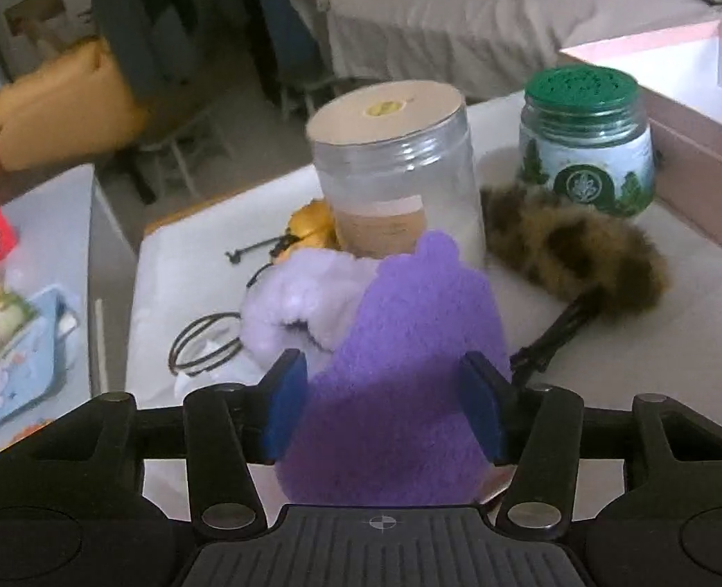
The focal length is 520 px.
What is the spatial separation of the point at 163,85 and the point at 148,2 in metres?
0.283

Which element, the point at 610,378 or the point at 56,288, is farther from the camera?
the point at 56,288

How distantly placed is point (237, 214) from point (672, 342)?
309mm

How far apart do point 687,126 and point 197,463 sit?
28.5 cm

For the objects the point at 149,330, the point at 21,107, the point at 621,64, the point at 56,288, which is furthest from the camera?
the point at 21,107

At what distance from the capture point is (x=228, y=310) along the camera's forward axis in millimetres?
303

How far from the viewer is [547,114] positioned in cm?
24.2

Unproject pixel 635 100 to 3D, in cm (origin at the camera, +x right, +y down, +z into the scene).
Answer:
(14.3, -9.8, 23.0)

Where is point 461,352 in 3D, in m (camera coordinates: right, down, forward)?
(0.031, 0.019, 0.161)

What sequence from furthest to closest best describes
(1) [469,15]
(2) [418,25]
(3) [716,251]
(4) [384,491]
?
(2) [418,25], (1) [469,15], (3) [716,251], (4) [384,491]

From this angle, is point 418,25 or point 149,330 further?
point 418,25

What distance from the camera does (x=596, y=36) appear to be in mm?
815

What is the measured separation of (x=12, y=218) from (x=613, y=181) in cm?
108.7

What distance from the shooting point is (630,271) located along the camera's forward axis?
0.654 feet

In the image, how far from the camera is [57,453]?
2.91 inches

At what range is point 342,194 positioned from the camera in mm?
222

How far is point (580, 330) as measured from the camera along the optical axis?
22.8cm

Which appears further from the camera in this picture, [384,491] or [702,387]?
[702,387]

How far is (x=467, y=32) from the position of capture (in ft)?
3.404

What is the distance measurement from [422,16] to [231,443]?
1.344 meters

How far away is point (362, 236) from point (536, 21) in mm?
925

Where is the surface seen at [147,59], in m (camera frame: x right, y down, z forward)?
(-0.687, -0.723, 1.423)

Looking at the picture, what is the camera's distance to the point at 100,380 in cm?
49.0
